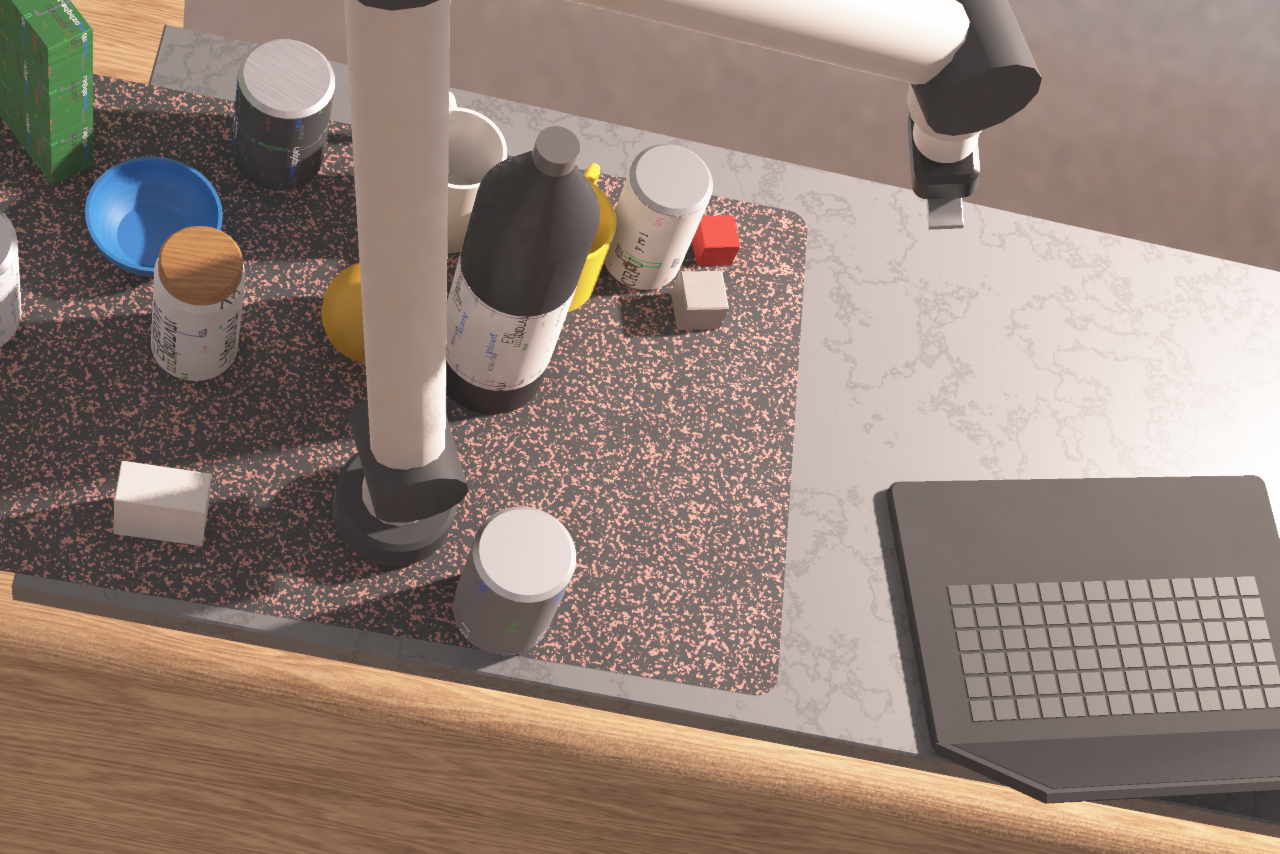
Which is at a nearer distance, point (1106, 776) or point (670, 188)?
point (1106, 776)

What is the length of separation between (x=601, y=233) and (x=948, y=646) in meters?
0.424

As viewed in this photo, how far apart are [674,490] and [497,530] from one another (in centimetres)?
21.3

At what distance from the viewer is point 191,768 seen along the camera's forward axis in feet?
8.174

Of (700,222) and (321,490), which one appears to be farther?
(700,222)

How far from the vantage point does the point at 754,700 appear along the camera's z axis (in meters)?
1.718

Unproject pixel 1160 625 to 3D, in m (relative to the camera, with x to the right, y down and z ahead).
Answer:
(0.411, 0.157, 1.806)

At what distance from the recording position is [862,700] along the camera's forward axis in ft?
5.698

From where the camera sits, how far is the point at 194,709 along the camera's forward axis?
2.522m

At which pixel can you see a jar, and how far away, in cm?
(197, 303), 163.6 cm

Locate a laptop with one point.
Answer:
[1097, 631]

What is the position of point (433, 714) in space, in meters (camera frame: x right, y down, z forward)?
(-0.233, 0.324, 2.577)

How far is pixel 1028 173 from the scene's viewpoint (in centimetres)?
218.4

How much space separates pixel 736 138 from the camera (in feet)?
7.182

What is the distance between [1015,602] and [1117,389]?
0.236m

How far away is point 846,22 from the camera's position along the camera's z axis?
122.5 cm

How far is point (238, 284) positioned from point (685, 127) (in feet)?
2.149

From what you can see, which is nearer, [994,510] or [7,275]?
[7,275]

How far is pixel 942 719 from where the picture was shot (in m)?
1.730
